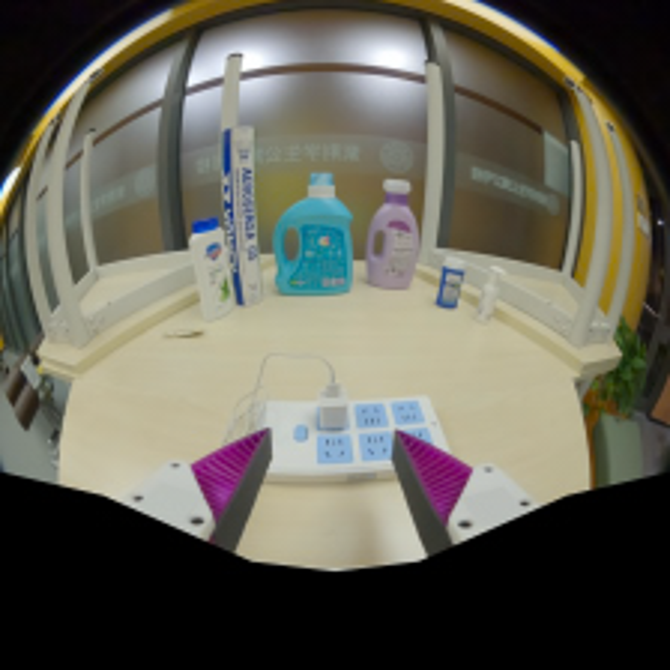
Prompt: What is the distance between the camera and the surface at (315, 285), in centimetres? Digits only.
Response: 58.3

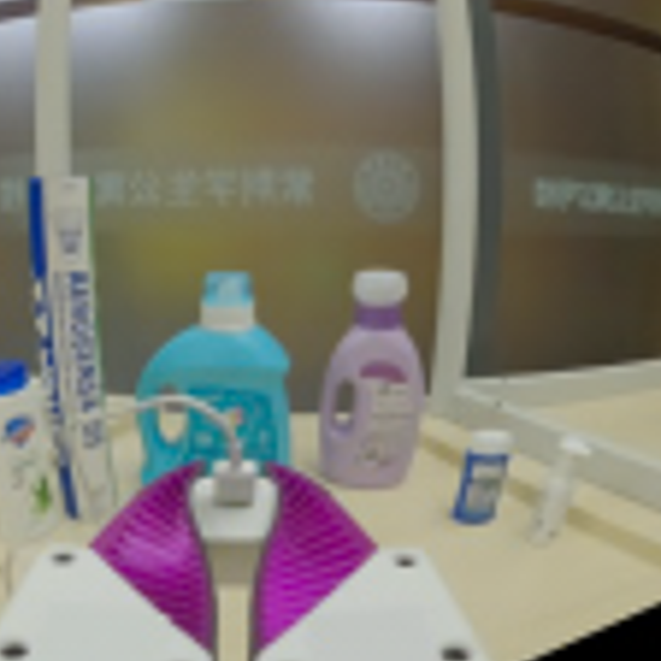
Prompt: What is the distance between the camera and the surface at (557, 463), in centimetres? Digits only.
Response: 50.8

